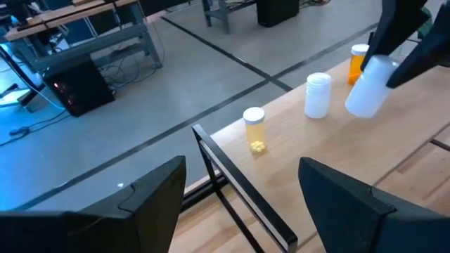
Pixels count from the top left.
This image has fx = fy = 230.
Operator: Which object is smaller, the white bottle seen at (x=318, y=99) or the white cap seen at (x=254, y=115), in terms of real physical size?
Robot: the white cap
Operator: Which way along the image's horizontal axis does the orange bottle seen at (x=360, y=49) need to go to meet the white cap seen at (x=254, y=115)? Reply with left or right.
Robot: left
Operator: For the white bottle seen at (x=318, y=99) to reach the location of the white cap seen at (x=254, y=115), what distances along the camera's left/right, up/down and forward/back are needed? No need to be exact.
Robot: left: 96 millimetres, down: 25 millimetres, back: 42 millimetres
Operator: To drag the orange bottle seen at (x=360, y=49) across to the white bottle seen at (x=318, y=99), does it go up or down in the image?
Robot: down
